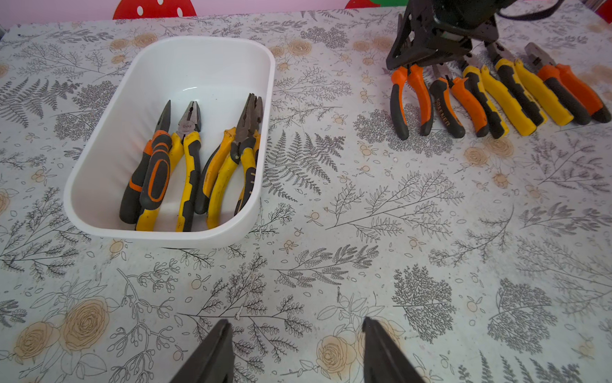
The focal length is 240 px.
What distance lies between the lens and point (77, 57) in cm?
37.9

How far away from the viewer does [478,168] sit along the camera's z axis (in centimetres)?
28.1

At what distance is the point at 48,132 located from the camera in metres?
0.30

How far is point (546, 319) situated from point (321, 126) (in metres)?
0.29

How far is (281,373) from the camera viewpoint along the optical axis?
0.19 meters

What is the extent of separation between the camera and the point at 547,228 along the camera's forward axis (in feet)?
0.81

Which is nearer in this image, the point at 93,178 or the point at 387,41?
the point at 93,178

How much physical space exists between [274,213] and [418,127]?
0.705 ft

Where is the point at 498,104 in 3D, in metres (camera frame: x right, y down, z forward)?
(0.269, -0.114, 0.331)

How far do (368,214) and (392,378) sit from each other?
19.7 centimetres

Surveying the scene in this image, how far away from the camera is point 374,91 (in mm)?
342

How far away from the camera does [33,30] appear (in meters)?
0.40

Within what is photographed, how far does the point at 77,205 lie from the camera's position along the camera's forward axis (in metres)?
0.20

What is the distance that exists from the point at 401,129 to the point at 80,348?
380mm

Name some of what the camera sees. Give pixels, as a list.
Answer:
- white storage box (202, 41)

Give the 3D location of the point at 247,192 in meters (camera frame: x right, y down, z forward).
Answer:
(-0.056, 0.002, 0.225)

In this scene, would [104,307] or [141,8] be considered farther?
[141,8]

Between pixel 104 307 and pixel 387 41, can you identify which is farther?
pixel 387 41
